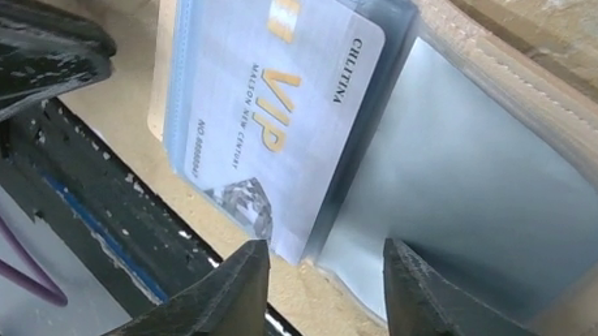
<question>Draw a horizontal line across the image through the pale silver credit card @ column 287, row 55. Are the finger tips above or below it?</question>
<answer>The finger tips appear below the pale silver credit card @ column 287, row 55 in the image.</answer>
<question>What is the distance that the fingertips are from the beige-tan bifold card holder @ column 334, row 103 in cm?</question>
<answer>The distance separating the beige-tan bifold card holder @ column 334, row 103 from the fingertips is 4.5 cm.</answer>
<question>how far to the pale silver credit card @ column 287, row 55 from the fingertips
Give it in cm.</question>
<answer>Right now, the pale silver credit card @ column 287, row 55 is 5.6 cm from the gripper tips.</answer>
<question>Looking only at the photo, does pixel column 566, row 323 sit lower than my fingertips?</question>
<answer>Yes.</answer>
